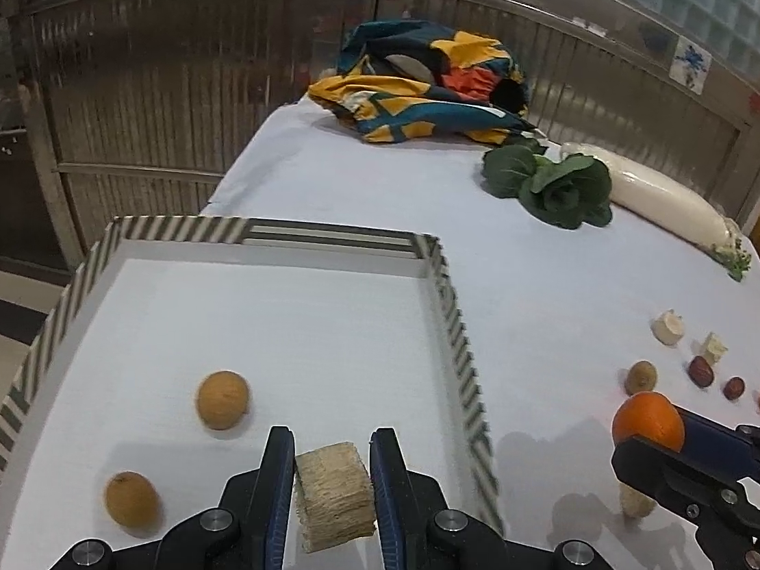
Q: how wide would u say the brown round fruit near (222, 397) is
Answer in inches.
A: ~1.0 in
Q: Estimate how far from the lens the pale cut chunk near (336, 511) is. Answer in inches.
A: ~4.3 in
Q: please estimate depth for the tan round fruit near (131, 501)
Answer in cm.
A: ~15.0 cm
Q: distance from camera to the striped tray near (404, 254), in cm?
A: ~27.2 cm
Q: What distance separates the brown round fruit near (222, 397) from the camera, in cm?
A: ~18.9 cm
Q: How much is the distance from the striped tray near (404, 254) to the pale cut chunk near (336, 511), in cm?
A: ~19.9 cm
